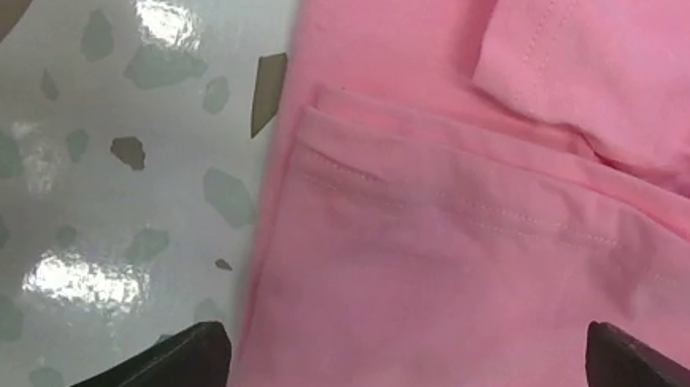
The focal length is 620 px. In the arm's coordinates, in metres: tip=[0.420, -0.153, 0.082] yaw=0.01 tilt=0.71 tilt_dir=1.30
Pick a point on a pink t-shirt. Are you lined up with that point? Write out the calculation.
Pink t-shirt: at (603, 83)
Spot straight below the gripper: (366, 274)
Error right in the image ≈ 0.084 m
Error up in the image ≈ 0.066 m
Image right, in the arm's axes = (cos(yaw), sin(yaw)) = (cos(0.01), sin(0.01)) = (1.000, 0.010)
Image up, in the arm's axes = (-sin(yaw), cos(yaw)) = (-0.010, 1.000)
Move = error right × image right + error up × image up = 0.084 × (1.000, 0.010) + 0.066 × (-0.010, 1.000) = (0.083, 0.067) m
Goal = tip + move = (0.420, -0.153) + (0.083, 0.067) = (0.503, -0.086) m
Distance to move = √(0.083² + 0.067²) = 0.107 m
Lined up (within 0.02 m)? 0.107 ≥ 0.02, so no
